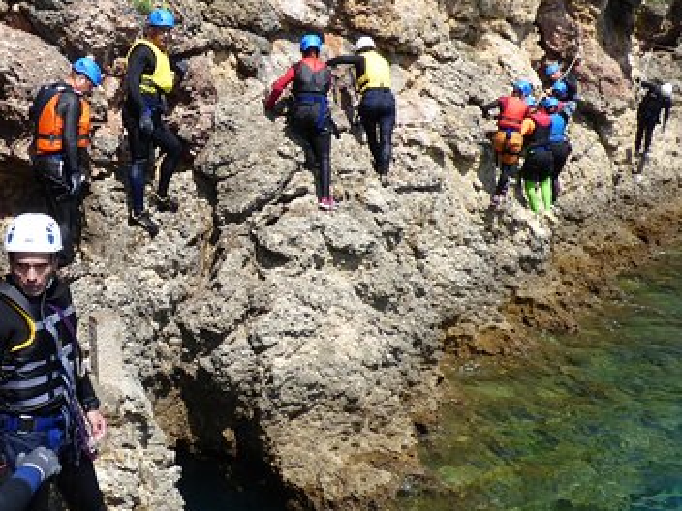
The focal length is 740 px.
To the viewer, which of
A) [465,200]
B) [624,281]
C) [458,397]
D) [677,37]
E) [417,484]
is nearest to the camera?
[417,484]

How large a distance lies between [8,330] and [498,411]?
282 inches

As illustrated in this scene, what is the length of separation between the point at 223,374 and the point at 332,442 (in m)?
1.37

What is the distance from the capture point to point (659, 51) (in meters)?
20.5

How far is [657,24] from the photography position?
2012cm

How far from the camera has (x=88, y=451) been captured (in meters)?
3.99

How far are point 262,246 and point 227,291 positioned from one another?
70 centimetres

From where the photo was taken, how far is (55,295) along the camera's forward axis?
374cm

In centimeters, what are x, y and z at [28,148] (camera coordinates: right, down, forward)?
(-328, -113, 739)

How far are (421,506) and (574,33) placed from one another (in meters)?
12.6

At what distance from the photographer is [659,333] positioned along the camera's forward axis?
12154mm

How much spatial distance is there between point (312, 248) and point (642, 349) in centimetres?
572

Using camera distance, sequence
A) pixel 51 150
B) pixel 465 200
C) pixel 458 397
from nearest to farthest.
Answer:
pixel 51 150
pixel 458 397
pixel 465 200

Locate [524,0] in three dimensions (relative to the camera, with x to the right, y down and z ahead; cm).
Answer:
(360, -510, 1528)

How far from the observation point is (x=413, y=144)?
11197mm

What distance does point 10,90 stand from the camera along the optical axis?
7.21 meters

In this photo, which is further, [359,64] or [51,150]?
[359,64]

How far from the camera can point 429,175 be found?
10836 millimetres

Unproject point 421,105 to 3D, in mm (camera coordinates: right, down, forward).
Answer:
(1225, -2363, 11830)

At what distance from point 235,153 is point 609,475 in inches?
217

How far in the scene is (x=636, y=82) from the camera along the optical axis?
19.1 metres

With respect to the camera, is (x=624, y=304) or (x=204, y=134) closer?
(x=204, y=134)
